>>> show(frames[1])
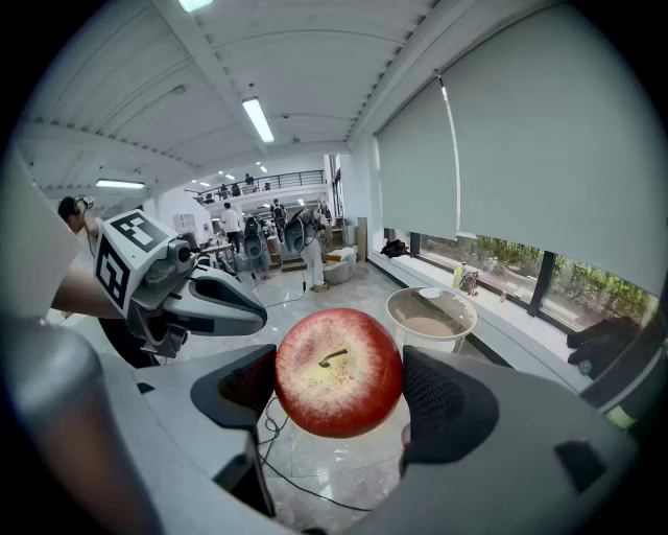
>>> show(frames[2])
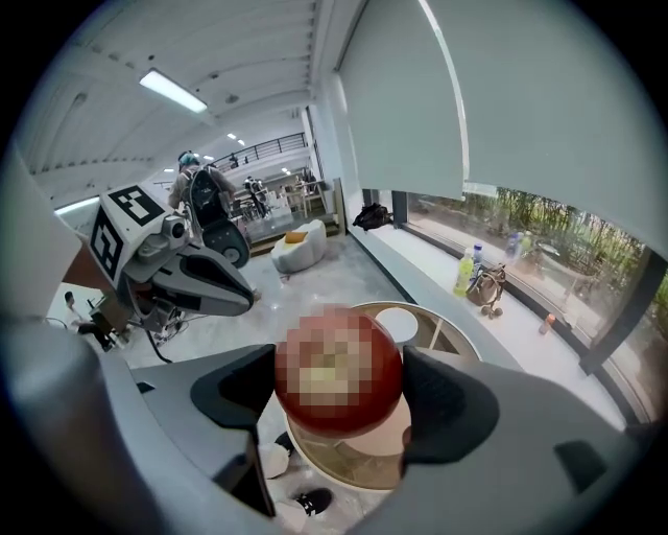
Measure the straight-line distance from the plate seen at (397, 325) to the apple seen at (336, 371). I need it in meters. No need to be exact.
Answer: 0.5
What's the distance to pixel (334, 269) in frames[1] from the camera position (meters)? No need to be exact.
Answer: 2.6
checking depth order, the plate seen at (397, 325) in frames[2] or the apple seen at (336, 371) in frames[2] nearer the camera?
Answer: apple
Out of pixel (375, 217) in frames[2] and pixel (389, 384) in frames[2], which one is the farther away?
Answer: pixel (375, 217) in frames[2]
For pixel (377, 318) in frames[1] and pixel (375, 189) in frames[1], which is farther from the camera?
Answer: pixel (375, 189) in frames[1]
